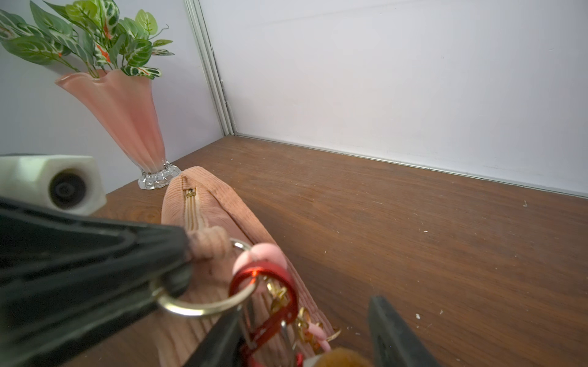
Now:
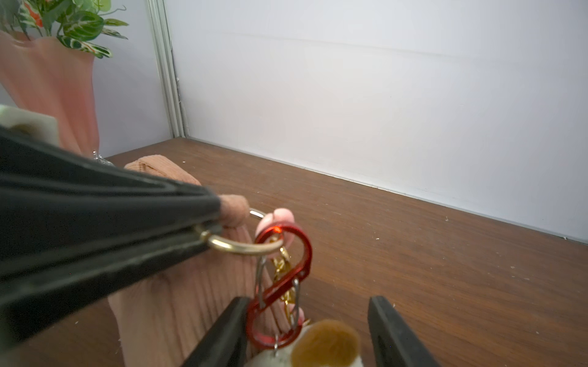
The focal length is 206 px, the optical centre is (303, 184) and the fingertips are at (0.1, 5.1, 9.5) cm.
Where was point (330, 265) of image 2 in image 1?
[368, 261]
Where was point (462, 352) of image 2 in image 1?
out of view
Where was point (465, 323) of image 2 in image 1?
[544, 345]
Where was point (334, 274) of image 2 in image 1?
[371, 272]
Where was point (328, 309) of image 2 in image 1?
[363, 310]
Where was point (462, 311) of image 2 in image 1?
[540, 329]
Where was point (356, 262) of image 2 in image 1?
[398, 259]
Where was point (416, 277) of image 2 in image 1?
[474, 280]
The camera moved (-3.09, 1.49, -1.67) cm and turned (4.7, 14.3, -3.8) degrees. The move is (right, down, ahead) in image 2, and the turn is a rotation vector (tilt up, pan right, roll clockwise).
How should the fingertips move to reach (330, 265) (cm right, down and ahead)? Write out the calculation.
Same point in image 1: (368, 261)
Lens distortion: small
Corrected for the turn = (368, 261) rotated by (-4.7, -14.3, 3.8) degrees = (310, 280)
Parallax in x = 310 - 330 = -20 px
Pixels from centre = 310 - 303 = 7 px
Depth = (focal length * move right - pixels from centre * move ahead) / parallax = (206 * (-3.09) - 7 * (-1.67)) / (-20) = (-636.54 - (-11.69)) / (-20) = -624.85 / (-20) = 31.2 cm
Right of the camera ~ 4.1 cm
Down from the camera ~ 11.4 cm
From the fingertips = (right, down, depth) - fingertips = (4.1, 11.4, 31.2) - (0.1, 5.1, 9.5) = (4.0, 6.3, 21.7) cm
Between the fingers? no
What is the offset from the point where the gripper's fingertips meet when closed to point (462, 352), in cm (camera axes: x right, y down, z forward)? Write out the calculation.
Same point in image 1: out of view, so can't triangulate
Estimated depth ~ 21.0 cm
Right of the camera ~ 16.2 cm
Down from the camera ~ 16.0 cm
From the fingertips = (right, down, depth) - fingertips = (16.2, 16.0, 21.0) - (0.1, 5.1, 9.5) = (16.1, 10.9, 11.5) cm
Between the fingers? no
